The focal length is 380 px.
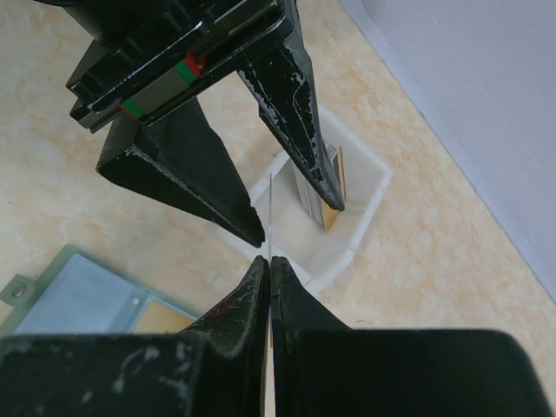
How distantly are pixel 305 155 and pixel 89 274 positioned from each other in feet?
0.872

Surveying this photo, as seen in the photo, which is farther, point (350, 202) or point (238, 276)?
point (350, 202)

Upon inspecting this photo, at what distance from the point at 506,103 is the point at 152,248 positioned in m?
0.538

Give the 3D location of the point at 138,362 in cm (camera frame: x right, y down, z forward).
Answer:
(-1.2, 1.3, 3.2)

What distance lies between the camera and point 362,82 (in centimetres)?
59.1

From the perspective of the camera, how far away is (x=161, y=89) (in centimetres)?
12.3

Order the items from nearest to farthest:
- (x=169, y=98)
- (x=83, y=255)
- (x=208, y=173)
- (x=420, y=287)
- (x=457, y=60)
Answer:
(x=169, y=98)
(x=208, y=173)
(x=83, y=255)
(x=420, y=287)
(x=457, y=60)

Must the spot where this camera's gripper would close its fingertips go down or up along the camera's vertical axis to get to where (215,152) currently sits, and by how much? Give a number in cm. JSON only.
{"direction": "up", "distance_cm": 4.8}

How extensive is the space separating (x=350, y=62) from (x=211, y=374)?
2.042 ft

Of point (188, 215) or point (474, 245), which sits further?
point (474, 245)

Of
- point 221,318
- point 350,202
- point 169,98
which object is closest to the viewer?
point 221,318

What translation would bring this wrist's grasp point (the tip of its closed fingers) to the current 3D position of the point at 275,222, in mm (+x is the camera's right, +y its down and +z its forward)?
(0, -5, 289)

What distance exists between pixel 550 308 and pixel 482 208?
0.669 feet

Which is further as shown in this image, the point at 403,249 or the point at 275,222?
the point at 403,249

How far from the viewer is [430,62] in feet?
1.987

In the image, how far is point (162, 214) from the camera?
1.256 feet

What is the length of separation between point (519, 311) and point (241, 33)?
65.0cm

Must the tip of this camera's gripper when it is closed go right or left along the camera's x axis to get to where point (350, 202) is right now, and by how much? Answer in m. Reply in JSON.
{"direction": "right", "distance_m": 0.093}

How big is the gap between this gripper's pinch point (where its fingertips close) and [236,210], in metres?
0.038

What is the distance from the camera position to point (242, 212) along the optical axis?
0.589ft

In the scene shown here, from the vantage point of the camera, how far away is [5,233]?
318 millimetres

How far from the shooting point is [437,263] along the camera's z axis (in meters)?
0.535

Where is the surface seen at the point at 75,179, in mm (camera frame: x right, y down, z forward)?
(-192, -28, 357)

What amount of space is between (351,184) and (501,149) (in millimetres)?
305

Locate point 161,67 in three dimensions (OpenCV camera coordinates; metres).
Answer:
(-0.037, -0.045, 0.119)

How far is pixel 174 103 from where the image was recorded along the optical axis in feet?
0.414

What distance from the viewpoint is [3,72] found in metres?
0.360
